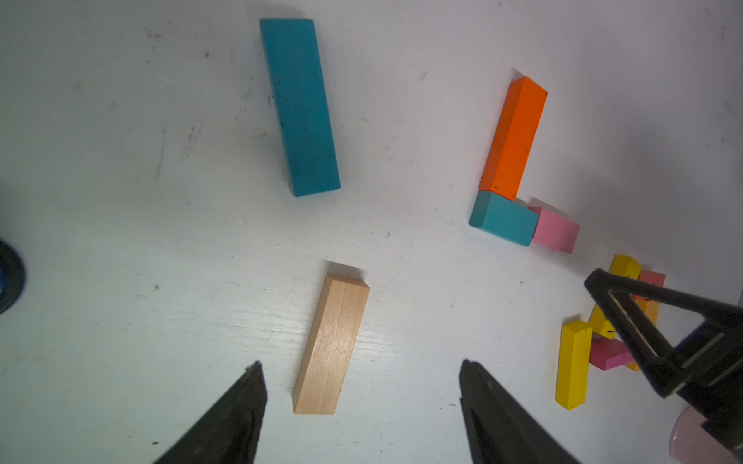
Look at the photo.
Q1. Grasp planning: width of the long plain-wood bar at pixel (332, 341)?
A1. 0.032m

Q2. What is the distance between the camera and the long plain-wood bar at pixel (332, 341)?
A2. 0.175m

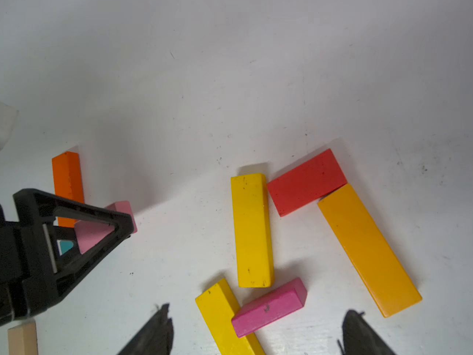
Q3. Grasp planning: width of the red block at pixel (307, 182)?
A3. 0.030m

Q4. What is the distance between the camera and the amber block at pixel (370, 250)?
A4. 0.184m

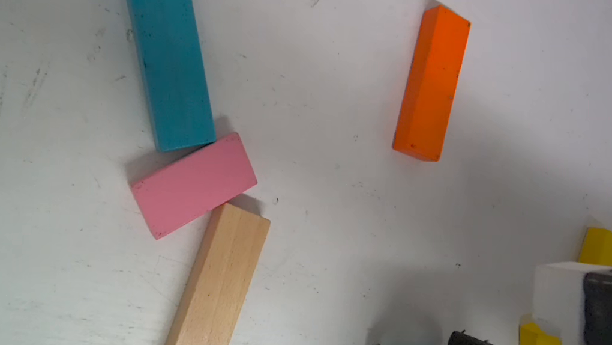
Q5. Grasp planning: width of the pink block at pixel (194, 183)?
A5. 0.029m

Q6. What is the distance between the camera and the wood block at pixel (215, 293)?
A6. 0.209m

